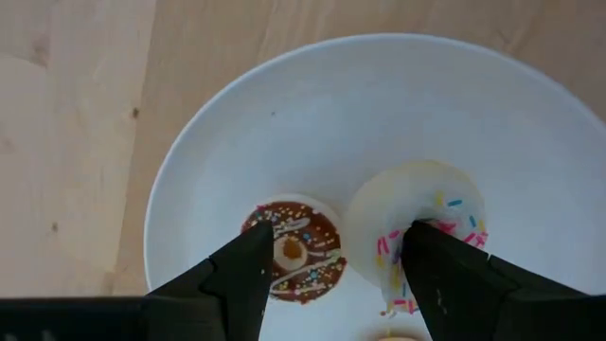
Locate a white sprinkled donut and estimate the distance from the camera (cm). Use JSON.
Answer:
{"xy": [427, 205], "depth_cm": 10.1}

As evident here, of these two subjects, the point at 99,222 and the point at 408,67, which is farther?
the point at 99,222

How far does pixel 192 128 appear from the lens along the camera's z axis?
125mm

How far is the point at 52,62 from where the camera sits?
0.475 ft

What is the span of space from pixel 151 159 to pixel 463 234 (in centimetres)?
14.3

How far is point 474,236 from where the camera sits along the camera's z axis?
0.108 metres

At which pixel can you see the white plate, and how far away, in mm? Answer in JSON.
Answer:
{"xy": [283, 123], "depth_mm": 130}

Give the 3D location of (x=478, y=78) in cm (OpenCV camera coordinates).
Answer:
(6.5, -3.6, 11.4)

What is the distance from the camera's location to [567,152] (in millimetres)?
114

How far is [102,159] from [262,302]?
12.4 centimetres

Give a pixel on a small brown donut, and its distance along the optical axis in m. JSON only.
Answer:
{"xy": [291, 251], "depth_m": 0.126}

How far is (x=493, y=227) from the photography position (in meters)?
0.137

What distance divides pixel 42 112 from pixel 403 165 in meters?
0.179

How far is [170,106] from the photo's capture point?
143 millimetres

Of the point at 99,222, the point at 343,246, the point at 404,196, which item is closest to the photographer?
the point at 404,196

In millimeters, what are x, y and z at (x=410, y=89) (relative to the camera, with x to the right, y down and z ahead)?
(41, -33, 120)

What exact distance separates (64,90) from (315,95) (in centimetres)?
12.5

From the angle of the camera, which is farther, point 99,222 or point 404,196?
point 99,222

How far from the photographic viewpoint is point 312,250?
0.407ft

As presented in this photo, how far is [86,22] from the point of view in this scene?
0.134 meters
